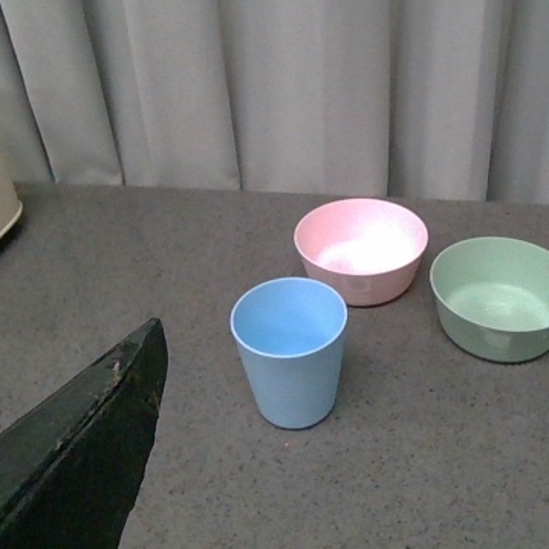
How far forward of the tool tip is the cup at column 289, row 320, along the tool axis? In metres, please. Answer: roughly 0.268 metres
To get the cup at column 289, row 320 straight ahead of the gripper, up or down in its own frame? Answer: down
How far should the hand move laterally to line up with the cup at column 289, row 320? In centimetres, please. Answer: left by 5.6 centimetres
